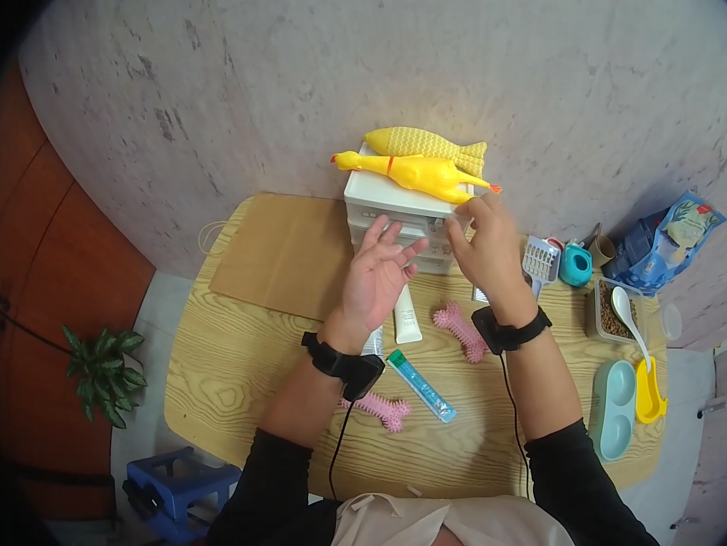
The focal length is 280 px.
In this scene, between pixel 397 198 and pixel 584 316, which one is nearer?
pixel 397 198

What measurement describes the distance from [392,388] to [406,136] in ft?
1.35

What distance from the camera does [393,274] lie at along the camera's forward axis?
390 mm

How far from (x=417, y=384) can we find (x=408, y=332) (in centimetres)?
9.2

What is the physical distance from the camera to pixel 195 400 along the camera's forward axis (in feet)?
1.47

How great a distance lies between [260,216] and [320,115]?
267 millimetres

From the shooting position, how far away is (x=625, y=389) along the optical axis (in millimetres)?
338

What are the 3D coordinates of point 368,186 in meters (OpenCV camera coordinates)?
(0.006, -0.128, 0.403)

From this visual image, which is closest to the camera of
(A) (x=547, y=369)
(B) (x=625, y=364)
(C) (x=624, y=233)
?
(A) (x=547, y=369)

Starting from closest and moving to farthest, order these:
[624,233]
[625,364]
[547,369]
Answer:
[547,369] → [625,364] → [624,233]

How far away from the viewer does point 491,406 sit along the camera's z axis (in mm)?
411

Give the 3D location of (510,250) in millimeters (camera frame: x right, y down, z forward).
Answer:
(177, -27, 304)

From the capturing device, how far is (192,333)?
1.690 ft

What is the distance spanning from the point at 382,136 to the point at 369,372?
1.143ft

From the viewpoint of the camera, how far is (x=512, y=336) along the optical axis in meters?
0.30

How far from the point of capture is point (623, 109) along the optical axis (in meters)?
0.23

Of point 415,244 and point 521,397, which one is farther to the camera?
point 415,244

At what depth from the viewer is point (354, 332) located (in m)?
0.35

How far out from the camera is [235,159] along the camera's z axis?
56.1 centimetres

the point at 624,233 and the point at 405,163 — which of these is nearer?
the point at 405,163

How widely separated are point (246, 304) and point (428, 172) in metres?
0.41

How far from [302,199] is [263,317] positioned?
281 mm

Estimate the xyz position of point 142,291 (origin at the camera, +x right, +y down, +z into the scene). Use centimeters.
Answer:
(-144.3, 12.9, 140.0)
